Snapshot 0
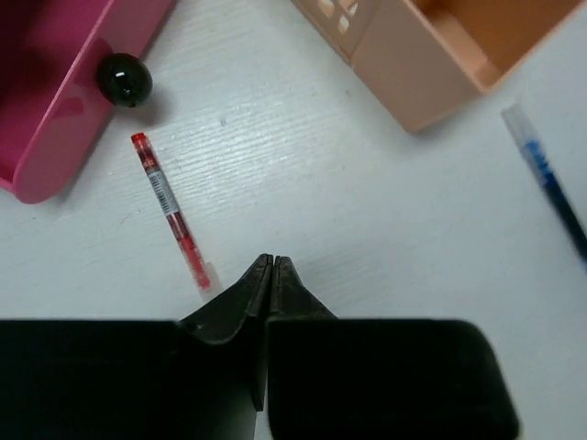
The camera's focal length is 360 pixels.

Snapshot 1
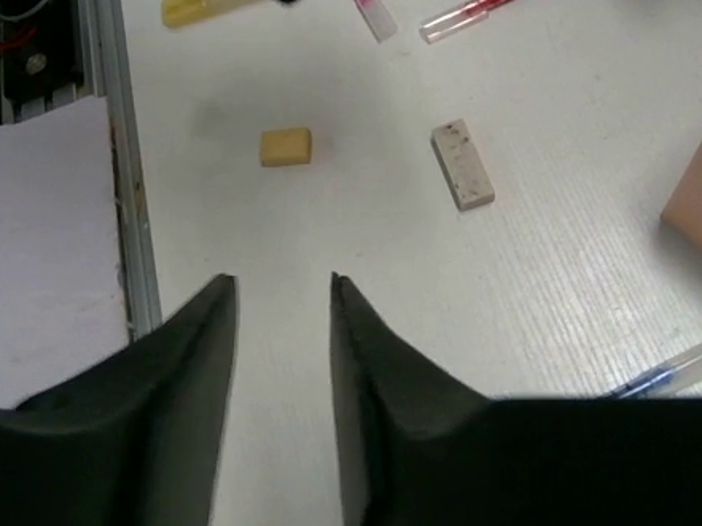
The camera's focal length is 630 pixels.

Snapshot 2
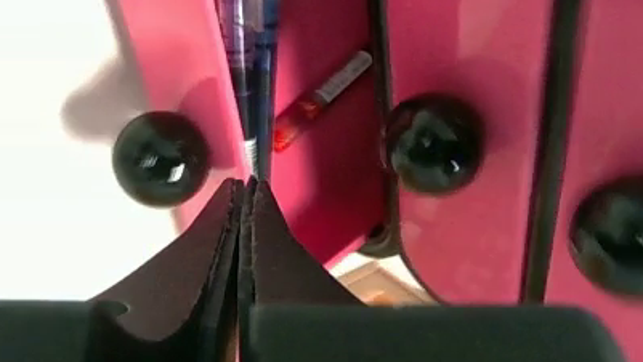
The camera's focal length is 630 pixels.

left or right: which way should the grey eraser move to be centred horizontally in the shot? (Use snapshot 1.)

Left.

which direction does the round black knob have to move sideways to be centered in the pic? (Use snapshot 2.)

Right.

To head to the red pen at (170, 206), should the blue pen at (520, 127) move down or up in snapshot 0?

Down.

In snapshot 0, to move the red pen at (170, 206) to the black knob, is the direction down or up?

Up.

